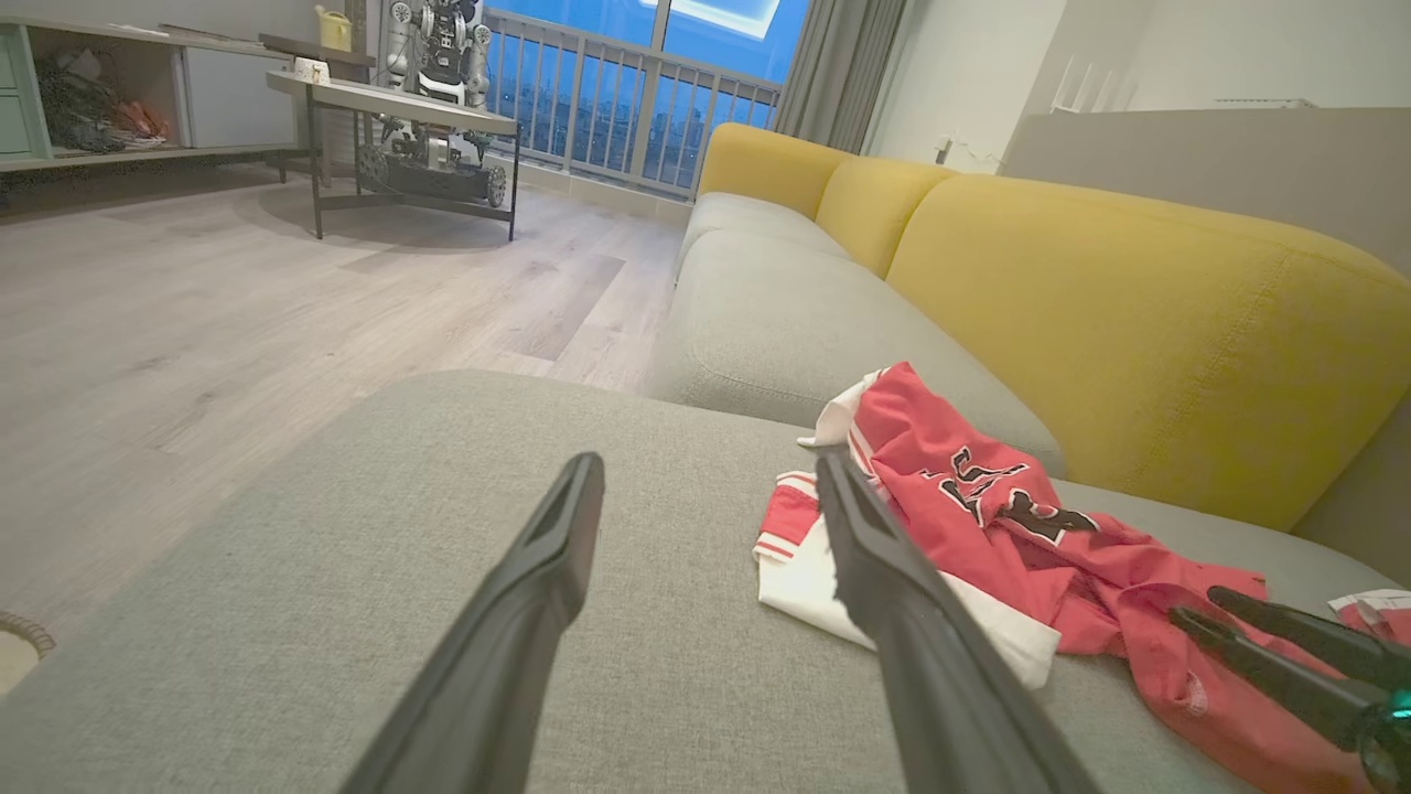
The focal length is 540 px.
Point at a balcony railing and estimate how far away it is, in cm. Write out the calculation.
Pixel: (618, 100)
Edge pixels: (603, 177), (636, 50)
Size in the image = √((636 − 603)² + (177 − 50)²) = 131 px
Actual size ≈ 74.6 cm
Depth = focal length × actual size ÷ size in the image = 540 × 74.6 ÷ 131 = 307.5 cm
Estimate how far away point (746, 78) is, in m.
3.16
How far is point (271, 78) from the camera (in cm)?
156.3
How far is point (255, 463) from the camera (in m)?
0.79
